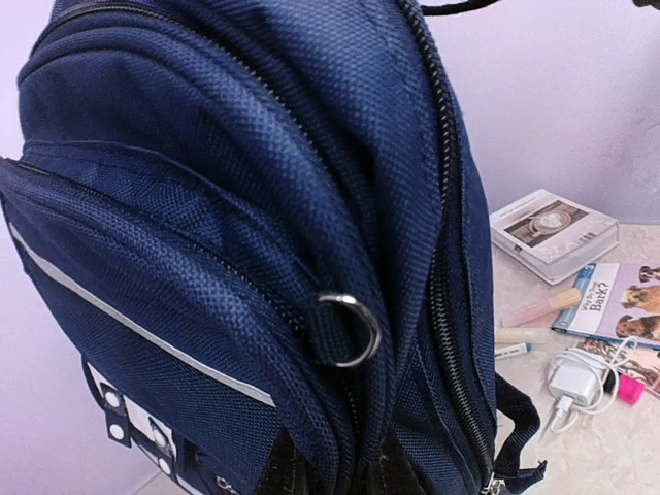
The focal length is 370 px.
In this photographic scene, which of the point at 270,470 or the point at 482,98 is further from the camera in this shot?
the point at 482,98

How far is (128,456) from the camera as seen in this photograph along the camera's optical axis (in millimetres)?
511

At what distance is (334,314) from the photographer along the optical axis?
6.6cm

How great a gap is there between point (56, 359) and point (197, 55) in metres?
0.612

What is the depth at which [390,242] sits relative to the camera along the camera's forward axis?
0.066 m

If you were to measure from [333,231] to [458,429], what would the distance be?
0.068 m

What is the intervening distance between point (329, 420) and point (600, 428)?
372 millimetres

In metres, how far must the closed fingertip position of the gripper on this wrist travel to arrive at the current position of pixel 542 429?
0.341

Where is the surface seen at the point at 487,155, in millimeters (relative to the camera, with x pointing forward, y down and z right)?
(717, -200, 335)

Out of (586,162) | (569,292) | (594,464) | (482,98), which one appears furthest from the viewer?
(482,98)

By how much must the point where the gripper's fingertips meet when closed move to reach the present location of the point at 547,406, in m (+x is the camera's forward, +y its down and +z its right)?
(0.235, 0.125, 0.239)

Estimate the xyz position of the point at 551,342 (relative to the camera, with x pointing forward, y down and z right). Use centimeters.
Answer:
(39.4, 12.0, 28.0)

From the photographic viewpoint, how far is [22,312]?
16.58 inches

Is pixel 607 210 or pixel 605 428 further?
pixel 607 210

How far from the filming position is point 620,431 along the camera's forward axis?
25.0cm

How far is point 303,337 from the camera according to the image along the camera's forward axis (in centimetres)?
7.0

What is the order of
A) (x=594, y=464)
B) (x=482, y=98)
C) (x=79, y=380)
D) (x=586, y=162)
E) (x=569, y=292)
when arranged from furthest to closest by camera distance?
(x=482, y=98), (x=586, y=162), (x=79, y=380), (x=569, y=292), (x=594, y=464)

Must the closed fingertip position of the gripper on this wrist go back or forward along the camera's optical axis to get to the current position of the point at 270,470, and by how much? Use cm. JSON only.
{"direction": "back", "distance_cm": 3.3}

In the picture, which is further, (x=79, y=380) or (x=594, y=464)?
(x=79, y=380)

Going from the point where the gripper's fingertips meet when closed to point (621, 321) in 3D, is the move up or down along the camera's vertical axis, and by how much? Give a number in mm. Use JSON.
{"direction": "down", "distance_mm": 39}

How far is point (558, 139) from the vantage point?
1.873 ft

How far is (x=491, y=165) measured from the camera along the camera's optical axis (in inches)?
28.48

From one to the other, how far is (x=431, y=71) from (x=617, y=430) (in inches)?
15.54

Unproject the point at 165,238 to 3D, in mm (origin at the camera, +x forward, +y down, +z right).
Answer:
(74, -2, -36)

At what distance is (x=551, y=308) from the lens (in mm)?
421

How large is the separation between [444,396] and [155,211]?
0.274 ft

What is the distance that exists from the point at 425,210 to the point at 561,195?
0.733 metres
